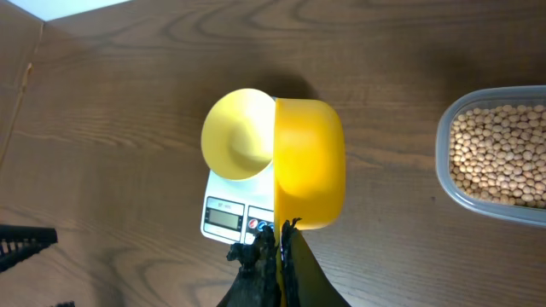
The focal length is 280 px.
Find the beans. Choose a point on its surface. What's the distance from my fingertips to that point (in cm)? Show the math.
Where the fingertips would meet: at (269, 253), depth ~ 9.5 cm
Beans: at (503, 153), depth ~ 25.9 cm
Ahead = object depth - fingertip depth = 25.9 - 9.5 = 16.4 cm
Right of the fingertips ~ 22.1 cm
Down from the fingertips ~ -3.3 cm
Total distance = sqrt(ahead**2 + right**2 + down**2) = sqrt(16.4**2 + 22.1**2 + (-3.3)**2) = 27.7 cm
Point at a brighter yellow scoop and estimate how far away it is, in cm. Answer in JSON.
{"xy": [309, 162], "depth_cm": 10.5}
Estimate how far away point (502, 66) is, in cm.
31.9
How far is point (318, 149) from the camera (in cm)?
10.6
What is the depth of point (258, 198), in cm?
38.8
